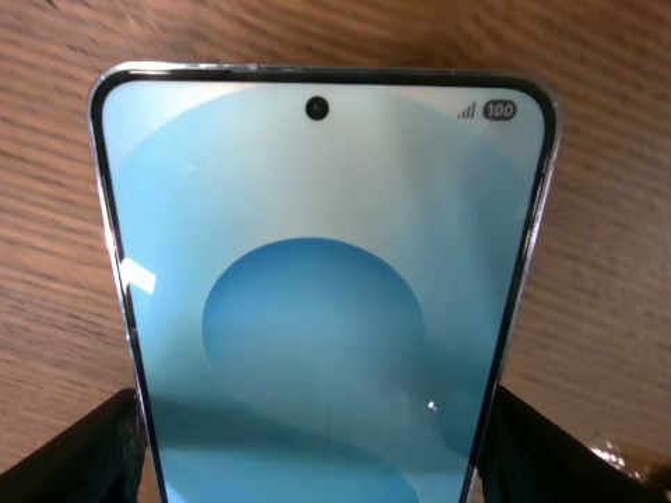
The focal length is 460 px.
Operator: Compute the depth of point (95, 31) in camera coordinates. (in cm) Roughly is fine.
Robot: 7
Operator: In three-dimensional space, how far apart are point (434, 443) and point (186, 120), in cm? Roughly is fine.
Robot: 8
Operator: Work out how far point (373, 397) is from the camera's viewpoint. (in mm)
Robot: 86
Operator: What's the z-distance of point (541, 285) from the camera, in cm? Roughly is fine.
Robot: 9
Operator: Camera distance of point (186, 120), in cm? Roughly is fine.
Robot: 7
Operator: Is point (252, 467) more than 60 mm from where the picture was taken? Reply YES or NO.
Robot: YES
